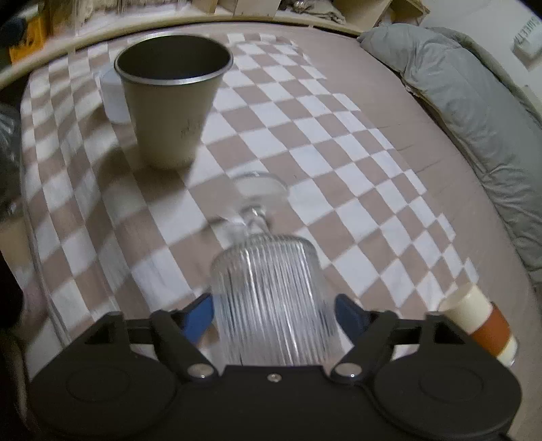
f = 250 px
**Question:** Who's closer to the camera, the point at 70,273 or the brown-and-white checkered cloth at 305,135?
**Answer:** The point at 70,273

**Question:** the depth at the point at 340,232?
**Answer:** 234 mm

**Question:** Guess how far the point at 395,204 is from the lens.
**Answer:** 278 mm

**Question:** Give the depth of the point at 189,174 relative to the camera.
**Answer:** 208 mm

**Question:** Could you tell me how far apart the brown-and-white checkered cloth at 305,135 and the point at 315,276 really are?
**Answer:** 203 mm

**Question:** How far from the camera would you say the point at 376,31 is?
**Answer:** 618 mm

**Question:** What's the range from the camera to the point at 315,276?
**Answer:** 125 mm

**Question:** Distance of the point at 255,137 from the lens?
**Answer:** 249 mm

